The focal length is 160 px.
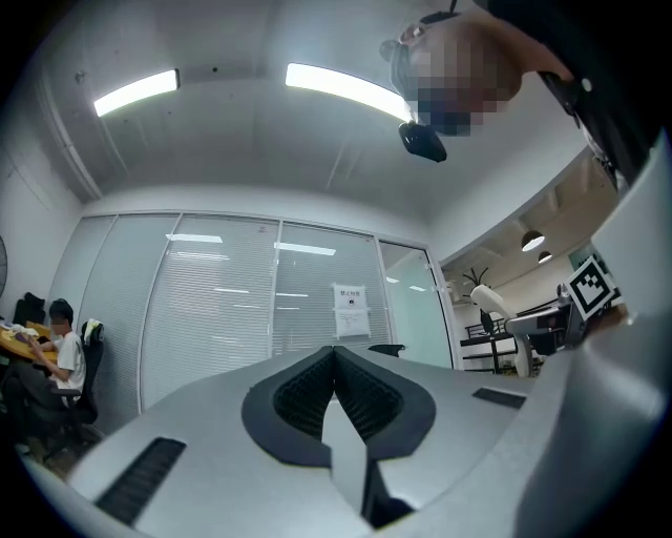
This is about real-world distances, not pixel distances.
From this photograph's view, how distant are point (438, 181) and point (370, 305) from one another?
223.8 cm

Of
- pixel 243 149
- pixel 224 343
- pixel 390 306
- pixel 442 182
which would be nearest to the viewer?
pixel 224 343

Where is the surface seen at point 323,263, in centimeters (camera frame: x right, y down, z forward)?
(-9.4, -6.4, 144.9)

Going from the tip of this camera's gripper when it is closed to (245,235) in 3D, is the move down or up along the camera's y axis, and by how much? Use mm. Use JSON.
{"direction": "up", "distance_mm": 363}

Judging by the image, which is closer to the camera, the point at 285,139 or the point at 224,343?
the point at 224,343

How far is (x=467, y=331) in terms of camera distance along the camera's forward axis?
3393mm

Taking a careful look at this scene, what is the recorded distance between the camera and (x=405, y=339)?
4.693ft

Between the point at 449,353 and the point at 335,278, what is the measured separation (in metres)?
1.685

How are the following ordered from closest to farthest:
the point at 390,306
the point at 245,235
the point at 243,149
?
the point at 245,235, the point at 390,306, the point at 243,149

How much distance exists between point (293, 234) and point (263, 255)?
1.170 ft

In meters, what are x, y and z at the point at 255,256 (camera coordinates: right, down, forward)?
(-0.666, -0.113, 1.263)

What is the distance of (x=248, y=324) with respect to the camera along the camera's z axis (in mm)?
1045

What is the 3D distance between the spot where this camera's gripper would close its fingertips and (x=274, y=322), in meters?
1.155

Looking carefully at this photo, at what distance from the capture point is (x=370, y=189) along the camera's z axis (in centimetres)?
212.4

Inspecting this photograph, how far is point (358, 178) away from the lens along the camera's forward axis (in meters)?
2.140

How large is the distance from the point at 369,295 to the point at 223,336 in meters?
1.255

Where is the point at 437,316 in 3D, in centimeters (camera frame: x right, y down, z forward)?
(125.8, 57.0, 169.5)

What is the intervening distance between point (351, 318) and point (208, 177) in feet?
7.211

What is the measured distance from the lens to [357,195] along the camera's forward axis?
1.981 metres

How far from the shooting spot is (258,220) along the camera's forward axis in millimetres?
1409

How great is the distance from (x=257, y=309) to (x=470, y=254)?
277.9cm

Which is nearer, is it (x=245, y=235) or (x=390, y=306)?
(x=245, y=235)

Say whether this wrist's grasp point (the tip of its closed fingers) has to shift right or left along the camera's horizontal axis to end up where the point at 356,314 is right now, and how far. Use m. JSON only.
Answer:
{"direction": "right", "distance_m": 0.186}

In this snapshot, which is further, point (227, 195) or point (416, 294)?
point (416, 294)

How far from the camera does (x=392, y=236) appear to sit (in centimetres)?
188.2

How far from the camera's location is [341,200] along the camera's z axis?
1.854 m

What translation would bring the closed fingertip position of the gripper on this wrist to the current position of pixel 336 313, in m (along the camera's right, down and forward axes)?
(0.012, 0.309, 1.180)
